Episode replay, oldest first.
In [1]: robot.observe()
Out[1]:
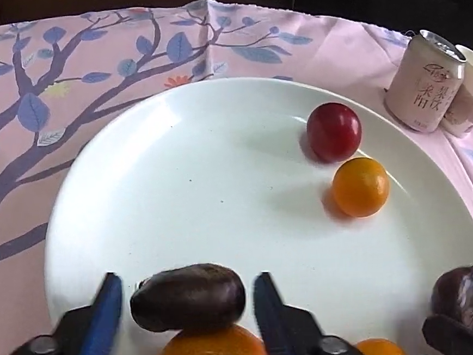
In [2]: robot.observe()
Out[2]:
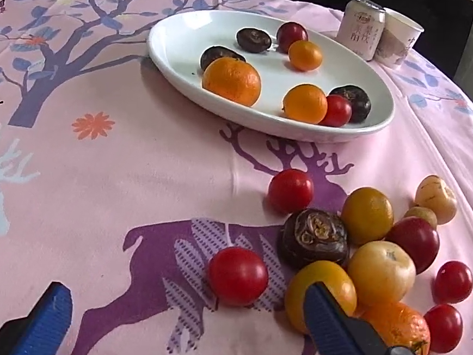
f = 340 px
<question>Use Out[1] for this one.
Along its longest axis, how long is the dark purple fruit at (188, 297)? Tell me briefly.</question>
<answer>Probably 3.9 centimeters.</answer>
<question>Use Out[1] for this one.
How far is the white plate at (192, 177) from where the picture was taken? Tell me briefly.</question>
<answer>It's 20.4 centimeters away.</answer>
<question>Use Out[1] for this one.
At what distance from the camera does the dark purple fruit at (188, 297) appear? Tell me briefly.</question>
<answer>The dark purple fruit at (188, 297) sits about 10.2 centimeters away.</answer>
